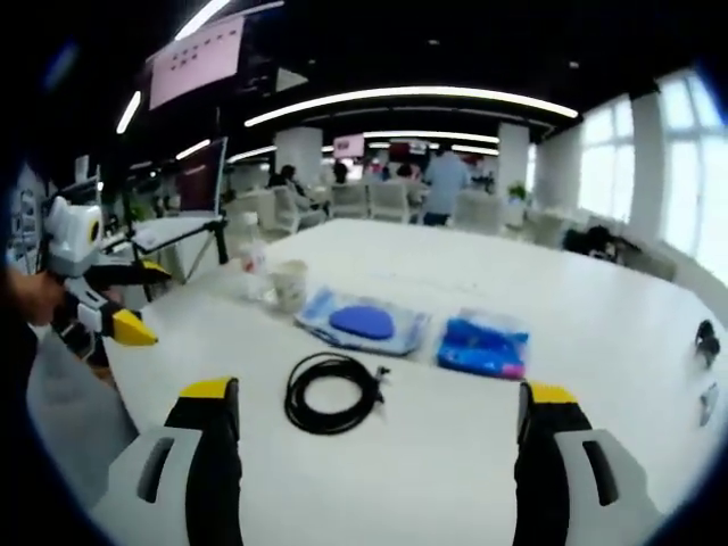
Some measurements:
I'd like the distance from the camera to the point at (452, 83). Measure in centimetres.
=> Depth: 290 cm.
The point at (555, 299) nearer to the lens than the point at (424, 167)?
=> Yes.
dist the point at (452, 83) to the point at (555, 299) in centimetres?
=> Estimated: 417 cm.
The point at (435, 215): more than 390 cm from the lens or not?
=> No.
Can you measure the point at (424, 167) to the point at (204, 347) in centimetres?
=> It comes to 343 cm.
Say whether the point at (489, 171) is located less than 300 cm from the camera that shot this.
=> No.
